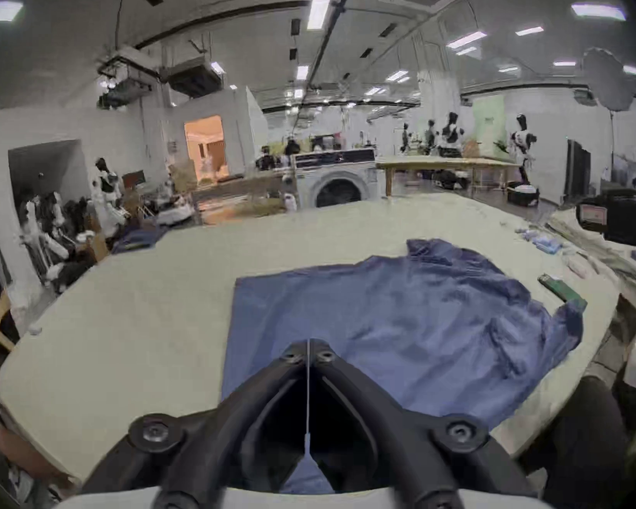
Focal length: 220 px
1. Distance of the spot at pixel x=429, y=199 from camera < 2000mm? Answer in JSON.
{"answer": true}
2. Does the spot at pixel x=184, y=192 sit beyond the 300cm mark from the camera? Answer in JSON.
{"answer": false}
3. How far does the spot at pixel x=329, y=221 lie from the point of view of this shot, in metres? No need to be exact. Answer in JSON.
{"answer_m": 0.87}
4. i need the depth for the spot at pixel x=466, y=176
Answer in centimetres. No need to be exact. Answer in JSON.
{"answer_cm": 355}
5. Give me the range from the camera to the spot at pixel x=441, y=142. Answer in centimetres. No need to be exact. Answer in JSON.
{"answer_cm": 382}
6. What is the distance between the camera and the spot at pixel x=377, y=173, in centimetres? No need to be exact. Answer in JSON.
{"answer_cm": 154}
